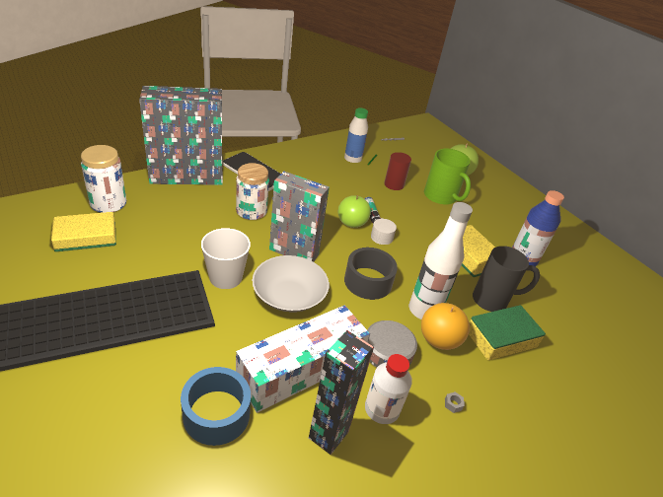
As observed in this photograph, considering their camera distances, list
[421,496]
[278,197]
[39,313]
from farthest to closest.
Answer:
[278,197]
[39,313]
[421,496]

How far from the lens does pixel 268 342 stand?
772 millimetres

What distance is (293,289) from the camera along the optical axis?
953mm

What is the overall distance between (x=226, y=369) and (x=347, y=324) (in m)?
0.20

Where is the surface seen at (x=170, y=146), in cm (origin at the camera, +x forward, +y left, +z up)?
(108.8, 34.3, 21.6)

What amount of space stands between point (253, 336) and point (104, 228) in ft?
1.21

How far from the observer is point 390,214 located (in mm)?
1172

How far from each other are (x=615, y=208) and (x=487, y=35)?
0.52 m

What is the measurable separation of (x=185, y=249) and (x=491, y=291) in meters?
0.58

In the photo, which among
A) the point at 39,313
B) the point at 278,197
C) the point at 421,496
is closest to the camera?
the point at 421,496

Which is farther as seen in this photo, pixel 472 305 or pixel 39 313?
pixel 472 305

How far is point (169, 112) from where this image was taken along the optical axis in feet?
3.40

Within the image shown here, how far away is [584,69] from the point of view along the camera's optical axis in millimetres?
1149

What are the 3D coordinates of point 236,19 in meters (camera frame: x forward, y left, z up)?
(2.344, 0.433, 1.040)

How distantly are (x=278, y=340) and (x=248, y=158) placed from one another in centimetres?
61.0

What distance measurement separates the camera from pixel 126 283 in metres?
0.89

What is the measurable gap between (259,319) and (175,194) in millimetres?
400

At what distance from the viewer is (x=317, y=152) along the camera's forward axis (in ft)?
4.37

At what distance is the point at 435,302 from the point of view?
35.94 inches

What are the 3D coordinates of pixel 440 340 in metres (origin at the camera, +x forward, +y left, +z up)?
(0.860, -0.176, -0.150)

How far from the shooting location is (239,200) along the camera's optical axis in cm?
106.6
